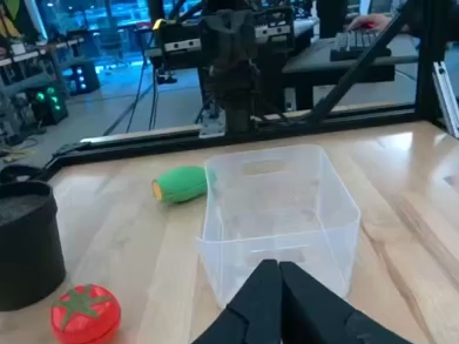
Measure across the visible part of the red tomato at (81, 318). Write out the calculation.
Physical size ~ 5.4 cm
Edges: (51, 318), (120, 318)
Size in pixels = 120 - 51 = 69 px
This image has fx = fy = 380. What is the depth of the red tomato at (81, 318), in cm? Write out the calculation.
Depth = focal length * physical size / size in pixels = 380 * 5.4 / 69 = 29.7 cm
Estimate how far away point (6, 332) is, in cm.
35.2
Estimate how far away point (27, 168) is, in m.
0.68
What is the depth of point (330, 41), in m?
1.41
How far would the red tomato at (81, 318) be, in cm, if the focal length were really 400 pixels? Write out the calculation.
Depth = focal length * physical size / size in pixels = 400 * 5.4 / 69 = 31.3 cm
